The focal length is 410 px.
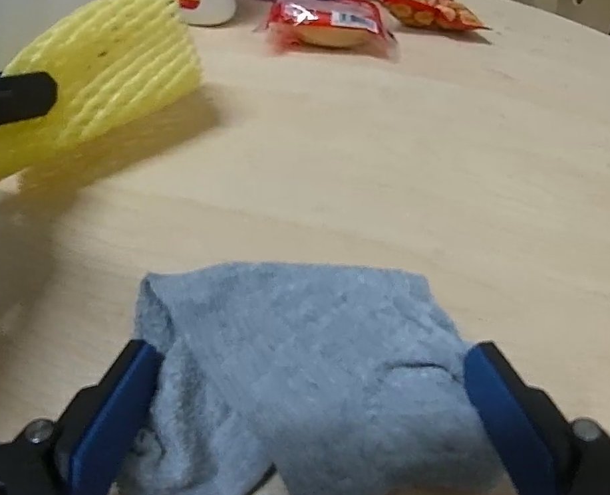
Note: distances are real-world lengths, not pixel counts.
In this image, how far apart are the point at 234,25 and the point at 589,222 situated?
25.6cm

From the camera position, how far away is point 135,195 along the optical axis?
16.1 cm

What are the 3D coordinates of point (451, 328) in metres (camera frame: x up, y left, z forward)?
(-0.024, -0.043, 0.114)

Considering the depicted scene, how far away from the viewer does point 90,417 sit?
0.242 feet

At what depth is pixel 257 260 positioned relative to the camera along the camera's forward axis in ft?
0.47

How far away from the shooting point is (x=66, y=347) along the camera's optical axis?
0.396 feet

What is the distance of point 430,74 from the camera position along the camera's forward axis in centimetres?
21.8

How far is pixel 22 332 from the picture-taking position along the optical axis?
4.82 inches

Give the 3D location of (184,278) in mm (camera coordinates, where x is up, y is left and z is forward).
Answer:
(-10, 38, 126)

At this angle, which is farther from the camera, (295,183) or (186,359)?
(295,183)

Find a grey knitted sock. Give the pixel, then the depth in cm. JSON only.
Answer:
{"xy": [310, 378], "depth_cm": 10.6}

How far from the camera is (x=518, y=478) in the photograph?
0.07 m

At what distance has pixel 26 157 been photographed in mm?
136

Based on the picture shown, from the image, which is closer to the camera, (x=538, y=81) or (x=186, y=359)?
(x=186, y=359)

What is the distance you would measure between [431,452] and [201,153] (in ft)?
0.49

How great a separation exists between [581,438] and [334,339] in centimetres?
7.1

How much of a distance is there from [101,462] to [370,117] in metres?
0.18

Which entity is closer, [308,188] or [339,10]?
[308,188]
